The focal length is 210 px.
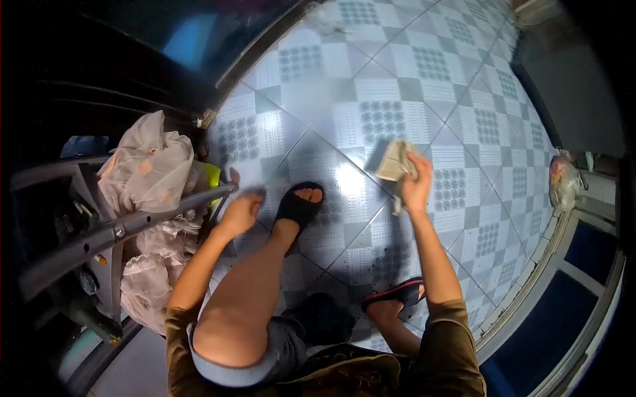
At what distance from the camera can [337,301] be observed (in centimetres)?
63.2

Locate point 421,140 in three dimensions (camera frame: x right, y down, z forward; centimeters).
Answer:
(30.3, -19.4, 54.4)

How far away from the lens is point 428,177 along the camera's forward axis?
0.40 metres

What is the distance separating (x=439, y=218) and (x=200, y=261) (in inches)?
26.60

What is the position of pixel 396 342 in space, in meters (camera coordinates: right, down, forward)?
(0.221, 0.407, 0.467)

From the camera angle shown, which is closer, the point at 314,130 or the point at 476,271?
the point at 314,130

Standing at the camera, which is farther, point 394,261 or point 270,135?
point 394,261

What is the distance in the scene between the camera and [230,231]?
15.22 inches

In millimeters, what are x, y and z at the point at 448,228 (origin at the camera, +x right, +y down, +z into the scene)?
(431, 82, 597)

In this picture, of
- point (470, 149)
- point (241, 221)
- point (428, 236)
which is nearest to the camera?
point (428, 236)

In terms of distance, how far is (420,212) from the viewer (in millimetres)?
378

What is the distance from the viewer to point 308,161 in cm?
56.9

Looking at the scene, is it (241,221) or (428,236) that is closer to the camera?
(428,236)

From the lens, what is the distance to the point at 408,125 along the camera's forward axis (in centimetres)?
53.6

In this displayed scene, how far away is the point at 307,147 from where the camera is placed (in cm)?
56.3

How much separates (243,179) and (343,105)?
36.5 cm

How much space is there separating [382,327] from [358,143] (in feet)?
1.81

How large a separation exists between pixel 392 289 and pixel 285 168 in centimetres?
52.6

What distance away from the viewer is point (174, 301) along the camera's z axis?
0.28 m

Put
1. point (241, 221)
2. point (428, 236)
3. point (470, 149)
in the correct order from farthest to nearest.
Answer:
point (470, 149)
point (241, 221)
point (428, 236)

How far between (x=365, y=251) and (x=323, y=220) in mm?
164

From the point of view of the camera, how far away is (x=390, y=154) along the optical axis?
444mm

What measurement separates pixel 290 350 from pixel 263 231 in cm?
37.2
